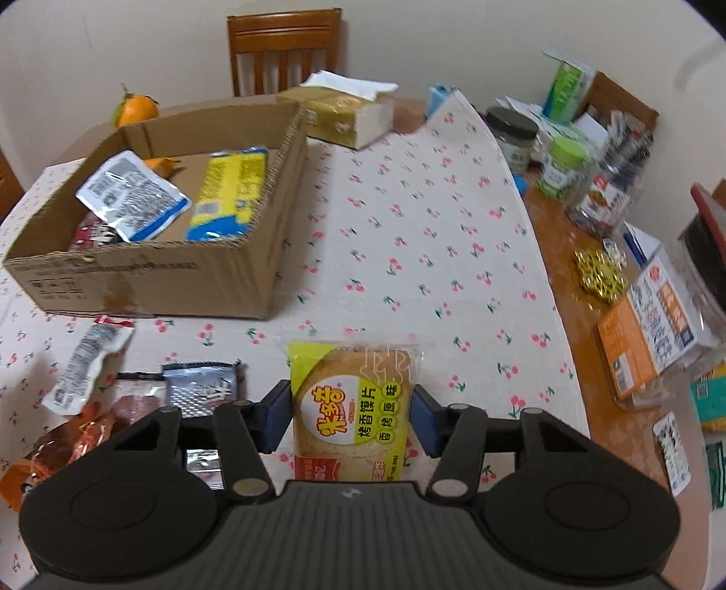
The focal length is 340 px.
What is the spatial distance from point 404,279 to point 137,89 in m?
1.45

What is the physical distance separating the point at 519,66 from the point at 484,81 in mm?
163

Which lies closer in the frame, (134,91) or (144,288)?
(144,288)

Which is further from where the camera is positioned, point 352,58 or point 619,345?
point 352,58

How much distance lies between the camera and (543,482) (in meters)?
0.05

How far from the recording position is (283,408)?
0.392 feet

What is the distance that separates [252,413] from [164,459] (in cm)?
3.9

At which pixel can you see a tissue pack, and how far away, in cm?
[343, 113], 35.6 cm

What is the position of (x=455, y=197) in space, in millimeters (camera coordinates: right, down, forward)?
(114, -126, 348)

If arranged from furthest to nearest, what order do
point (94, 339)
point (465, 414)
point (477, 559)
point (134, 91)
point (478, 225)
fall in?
point (134, 91) > point (478, 225) > point (94, 339) > point (465, 414) > point (477, 559)

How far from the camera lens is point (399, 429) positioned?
0.439ft

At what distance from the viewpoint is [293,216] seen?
31.4 centimetres

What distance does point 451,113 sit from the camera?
1.189ft

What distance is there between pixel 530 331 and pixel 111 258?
31.7 cm

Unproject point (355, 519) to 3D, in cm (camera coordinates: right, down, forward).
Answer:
(0.0, 3.4, 4.8)

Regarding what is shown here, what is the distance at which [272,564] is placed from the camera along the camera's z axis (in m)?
0.04

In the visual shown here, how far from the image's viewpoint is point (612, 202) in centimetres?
28.9

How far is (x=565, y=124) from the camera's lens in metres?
0.85
